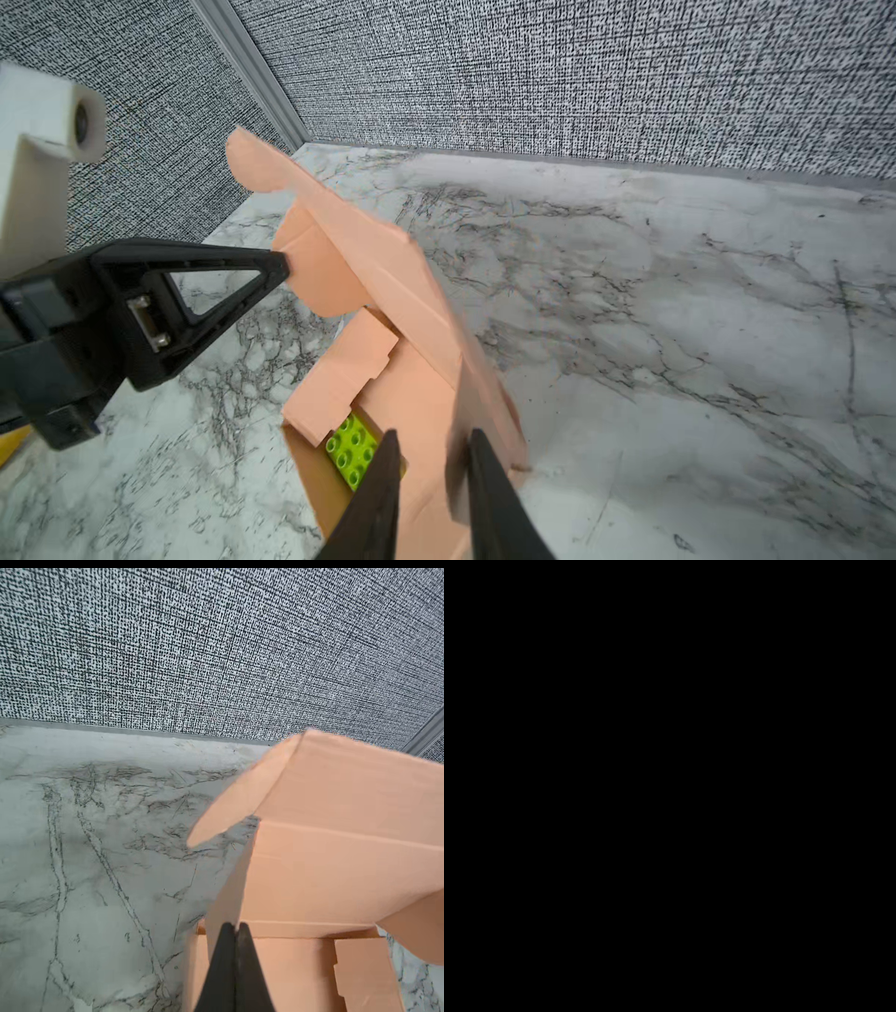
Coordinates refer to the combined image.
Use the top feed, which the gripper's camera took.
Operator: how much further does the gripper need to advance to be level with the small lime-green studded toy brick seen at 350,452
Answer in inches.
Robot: 2.8 inches ahead.
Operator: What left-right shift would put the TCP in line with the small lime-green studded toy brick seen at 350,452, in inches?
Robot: 2.1 inches to the left, approximately.
